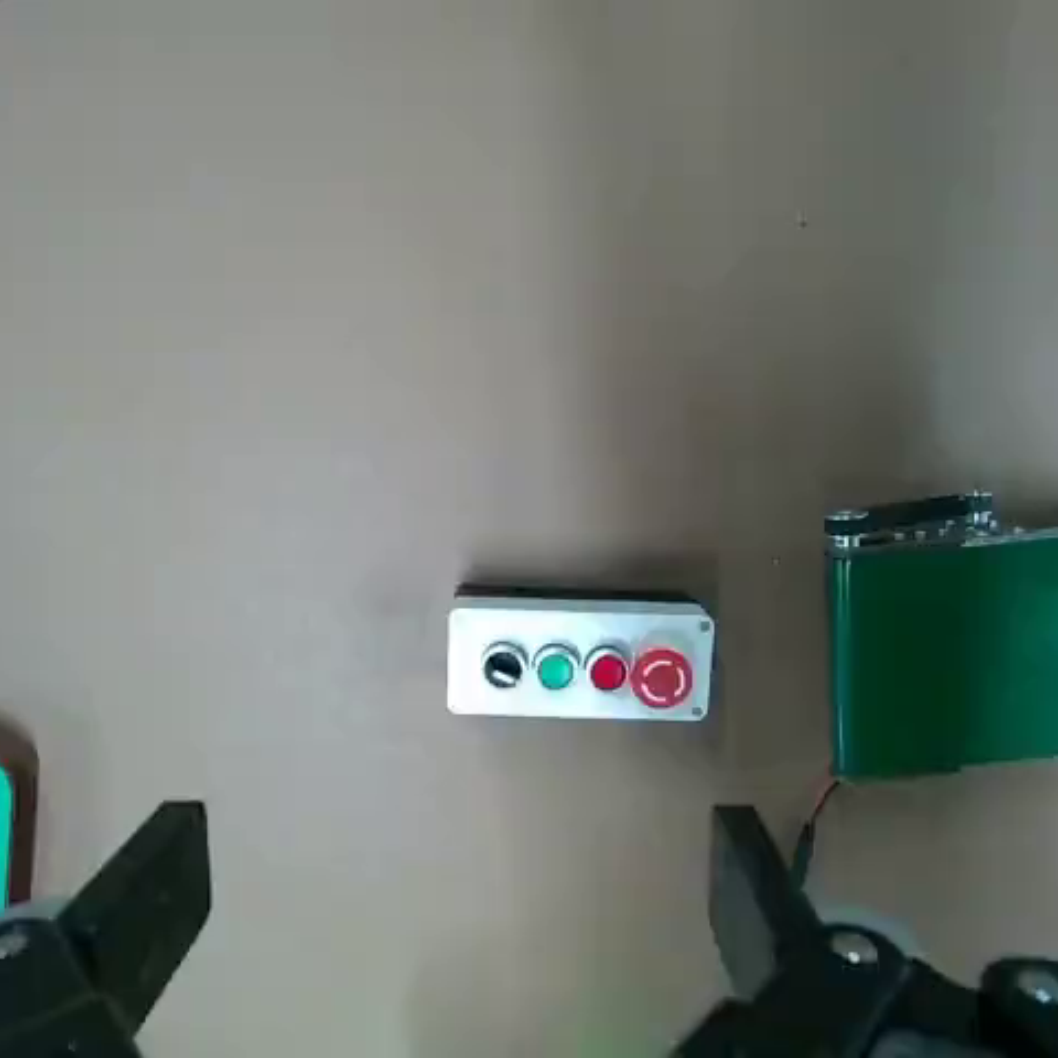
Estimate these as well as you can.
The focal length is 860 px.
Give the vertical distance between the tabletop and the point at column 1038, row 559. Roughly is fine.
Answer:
6 centimetres
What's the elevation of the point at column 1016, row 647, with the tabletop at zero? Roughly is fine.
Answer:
6 centimetres
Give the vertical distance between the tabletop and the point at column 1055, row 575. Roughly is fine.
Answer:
6 centimetres
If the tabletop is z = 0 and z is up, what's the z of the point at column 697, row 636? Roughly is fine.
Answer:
7 centimetres
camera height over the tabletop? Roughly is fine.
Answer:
59 centimetres
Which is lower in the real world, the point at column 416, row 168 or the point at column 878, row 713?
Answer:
the point at column 416, row 168
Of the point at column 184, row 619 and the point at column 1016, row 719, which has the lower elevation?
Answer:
the point at column 184, row 619
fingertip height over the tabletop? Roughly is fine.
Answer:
45 centimetres
